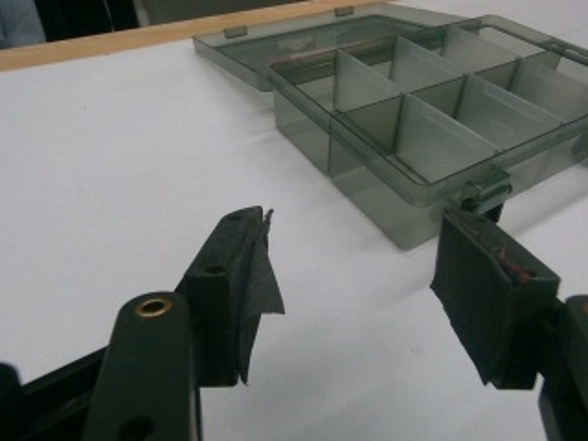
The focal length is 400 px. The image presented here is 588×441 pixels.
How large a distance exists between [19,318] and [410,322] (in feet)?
0.53

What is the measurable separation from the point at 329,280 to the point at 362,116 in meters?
0.09

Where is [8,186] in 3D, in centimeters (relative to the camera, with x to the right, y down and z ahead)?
(-15.6, -1.9, 22.4)

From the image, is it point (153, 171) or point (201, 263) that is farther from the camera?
point (153, 171)

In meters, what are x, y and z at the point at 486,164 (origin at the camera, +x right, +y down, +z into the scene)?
(0.082, -0.024, 0.167)

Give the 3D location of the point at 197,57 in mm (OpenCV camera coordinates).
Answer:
(-80, -136, 337)

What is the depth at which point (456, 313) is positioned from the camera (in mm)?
86

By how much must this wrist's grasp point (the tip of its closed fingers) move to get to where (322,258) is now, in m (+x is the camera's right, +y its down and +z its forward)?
(-0.002, 0.015, 0.075)

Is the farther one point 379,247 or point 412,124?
point 412,124

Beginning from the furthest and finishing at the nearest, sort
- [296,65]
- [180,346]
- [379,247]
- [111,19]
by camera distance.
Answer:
1. [111,19]
2. [296,65]
3. [379,247]
4. [180,346]

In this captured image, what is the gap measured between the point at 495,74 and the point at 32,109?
306mm

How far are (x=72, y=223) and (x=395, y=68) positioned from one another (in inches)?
8.80

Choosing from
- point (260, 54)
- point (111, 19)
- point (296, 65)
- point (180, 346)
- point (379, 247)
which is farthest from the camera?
point (111, 19)

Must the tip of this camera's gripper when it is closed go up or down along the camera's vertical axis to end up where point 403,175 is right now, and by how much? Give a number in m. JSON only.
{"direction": "up", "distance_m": 0.020}

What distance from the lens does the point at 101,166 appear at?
0.769 ft

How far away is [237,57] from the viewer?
332 millimetres

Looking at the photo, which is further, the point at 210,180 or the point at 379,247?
the point at 210,180

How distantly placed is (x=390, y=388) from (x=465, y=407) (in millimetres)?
27

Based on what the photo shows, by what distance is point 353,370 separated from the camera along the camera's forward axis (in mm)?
150

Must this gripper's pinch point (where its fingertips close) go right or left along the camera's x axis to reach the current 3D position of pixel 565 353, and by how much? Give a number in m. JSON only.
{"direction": "right", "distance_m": 0.028}

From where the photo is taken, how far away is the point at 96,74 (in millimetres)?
315

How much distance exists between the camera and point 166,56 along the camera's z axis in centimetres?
33.9

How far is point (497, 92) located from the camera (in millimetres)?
215

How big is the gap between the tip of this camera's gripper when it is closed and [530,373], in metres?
0.06

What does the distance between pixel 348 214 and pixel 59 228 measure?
144 millimetres

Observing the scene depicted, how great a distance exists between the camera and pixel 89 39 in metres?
0.41

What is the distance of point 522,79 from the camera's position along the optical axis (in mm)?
247
